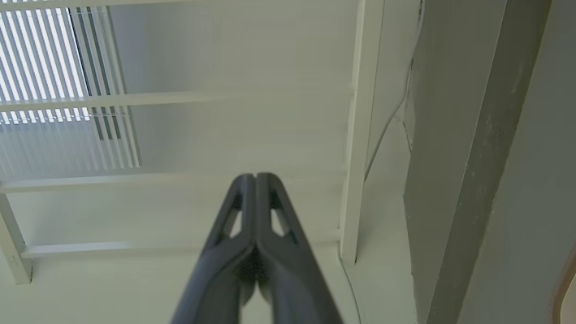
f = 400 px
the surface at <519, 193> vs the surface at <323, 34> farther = surface at <323, 34>
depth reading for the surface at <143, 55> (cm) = 95.3
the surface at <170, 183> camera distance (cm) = 105.2
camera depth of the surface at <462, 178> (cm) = 79.3
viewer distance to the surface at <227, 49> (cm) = 98.4
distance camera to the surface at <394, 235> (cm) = 108.2
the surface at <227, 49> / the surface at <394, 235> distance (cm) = 64.7
